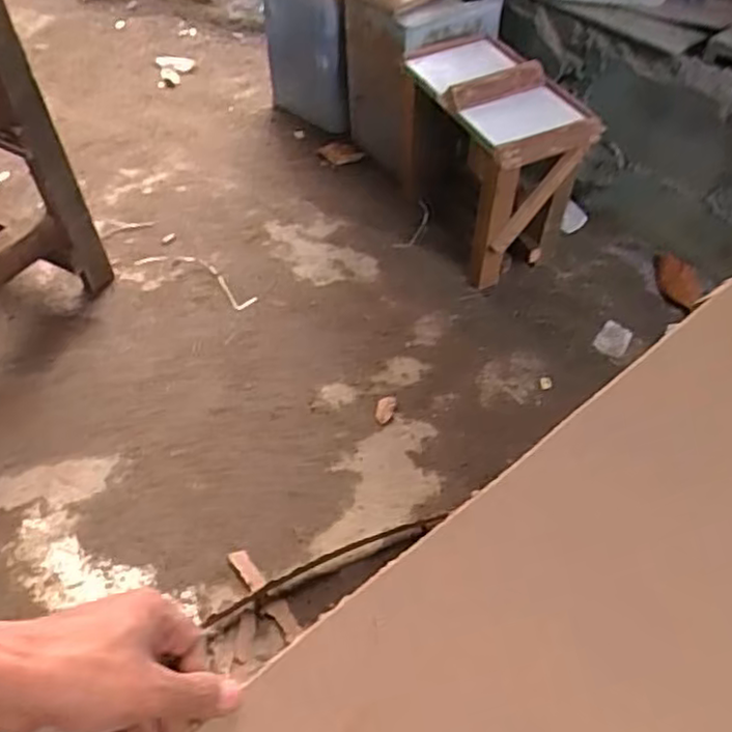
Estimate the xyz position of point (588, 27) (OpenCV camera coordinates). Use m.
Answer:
(0.436, -0.663, 1.446)

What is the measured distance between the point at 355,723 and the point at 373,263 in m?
1.09

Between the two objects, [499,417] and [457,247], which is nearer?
[499,417]

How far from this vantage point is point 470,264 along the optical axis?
1.41m

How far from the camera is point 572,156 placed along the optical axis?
4.043 feet

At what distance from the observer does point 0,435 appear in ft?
3.90

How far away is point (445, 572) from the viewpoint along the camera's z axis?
48.8 cm

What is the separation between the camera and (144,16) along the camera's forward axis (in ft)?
6.68

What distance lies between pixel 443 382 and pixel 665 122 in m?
0.64

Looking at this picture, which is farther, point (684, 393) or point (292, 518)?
point (292, 518)

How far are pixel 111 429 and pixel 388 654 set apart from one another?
2.819 feet

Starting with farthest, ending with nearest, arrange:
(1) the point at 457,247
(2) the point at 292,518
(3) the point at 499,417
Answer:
(1) the point at 457,247, (3) the point at 499,417, (2) the point at 292,518

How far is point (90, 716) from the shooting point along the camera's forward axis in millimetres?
343

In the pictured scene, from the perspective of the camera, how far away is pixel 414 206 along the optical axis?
1578 mm

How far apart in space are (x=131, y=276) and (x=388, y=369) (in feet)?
1.80

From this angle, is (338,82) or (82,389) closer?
(82,389)

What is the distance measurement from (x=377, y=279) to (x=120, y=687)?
1114mm

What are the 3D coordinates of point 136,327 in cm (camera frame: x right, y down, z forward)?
(-41.6, -7.0, 133.6)

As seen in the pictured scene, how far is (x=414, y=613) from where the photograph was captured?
0.47 metres

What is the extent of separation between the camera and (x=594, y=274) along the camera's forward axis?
4.726ft

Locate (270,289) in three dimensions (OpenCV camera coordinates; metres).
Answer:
(-0.184, -0.146, 1.416)

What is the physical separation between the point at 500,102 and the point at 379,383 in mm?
525

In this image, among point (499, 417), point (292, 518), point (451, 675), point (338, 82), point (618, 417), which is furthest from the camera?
point (338, 82)
